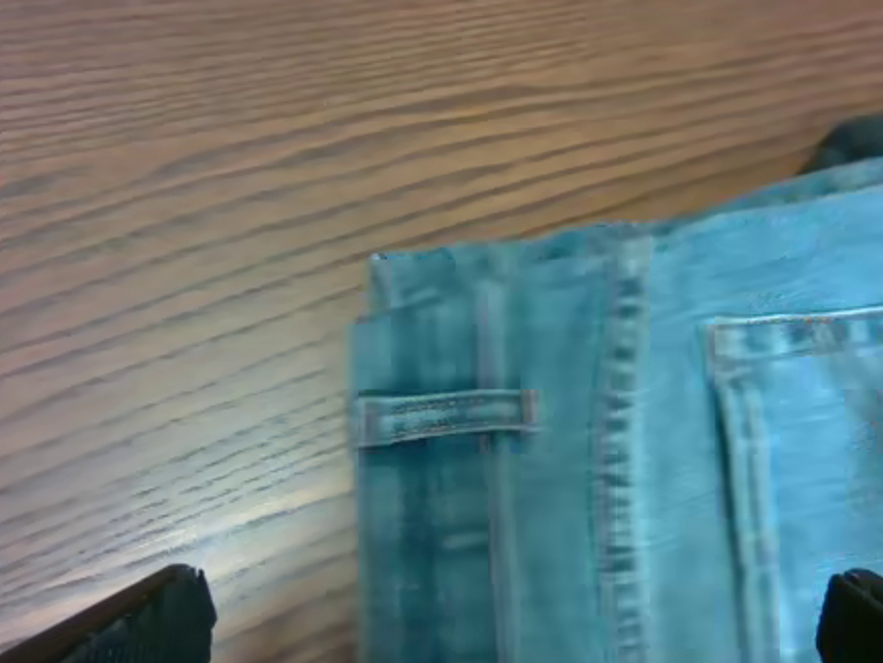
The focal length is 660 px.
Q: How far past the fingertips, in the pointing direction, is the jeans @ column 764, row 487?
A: around 0.081 m
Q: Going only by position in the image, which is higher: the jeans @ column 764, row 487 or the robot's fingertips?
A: the jeans @ column 764, row 487
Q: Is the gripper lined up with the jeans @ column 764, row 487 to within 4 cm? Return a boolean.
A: false
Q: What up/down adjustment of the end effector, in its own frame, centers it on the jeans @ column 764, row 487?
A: 0.037 m down
